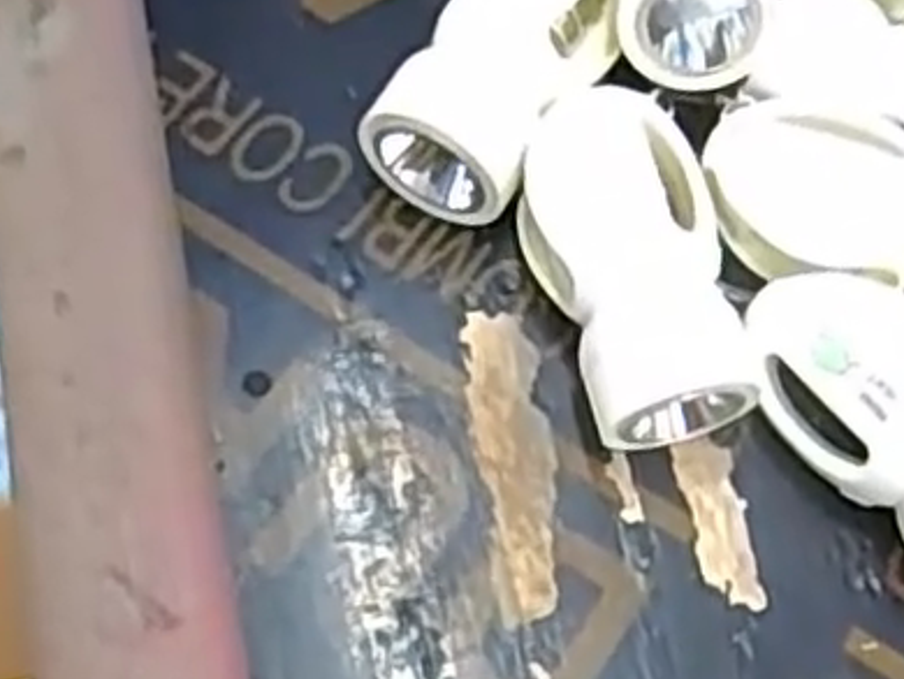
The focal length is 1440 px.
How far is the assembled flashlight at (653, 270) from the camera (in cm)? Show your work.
Opposite edges: (573, 95), (688, 443)
True size ≈ 6.8 cm
Apparent size = √((688 − 573)² + (443 − 95)²) = 367 px
Depth = focal length × true size ÷ apparent size = 1440 × 6.8 ÷ 367 = 26.7 cm
